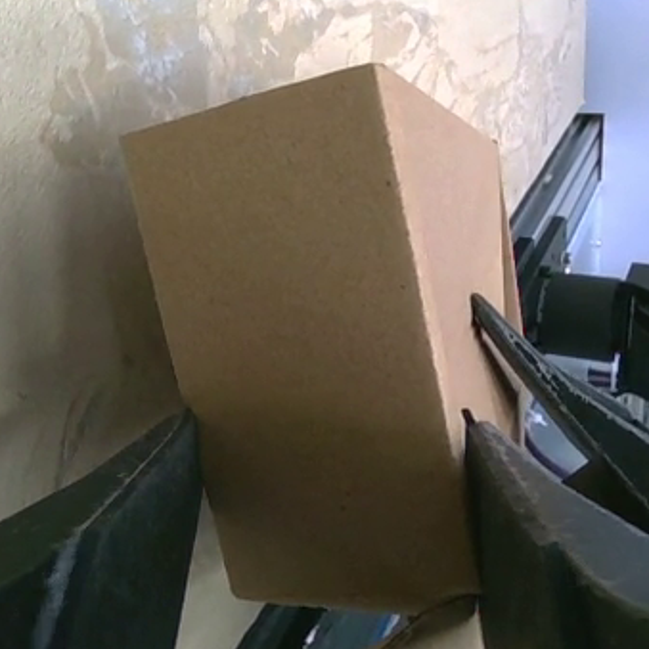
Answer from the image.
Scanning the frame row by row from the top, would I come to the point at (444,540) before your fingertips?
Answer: no
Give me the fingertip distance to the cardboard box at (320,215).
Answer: 4.4 cm
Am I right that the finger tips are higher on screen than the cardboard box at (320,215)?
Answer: no
